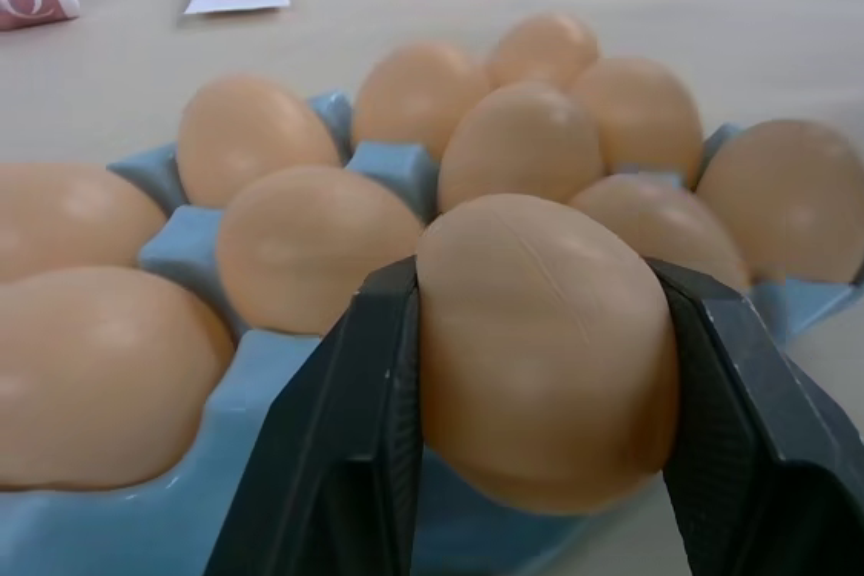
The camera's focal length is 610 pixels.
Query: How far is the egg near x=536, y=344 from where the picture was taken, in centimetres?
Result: 7.6 centimetres
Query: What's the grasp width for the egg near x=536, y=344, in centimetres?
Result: 3.3 centimetres
